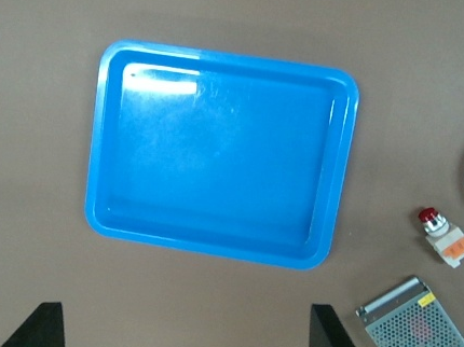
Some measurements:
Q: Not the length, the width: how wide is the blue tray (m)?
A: 0.332 m.
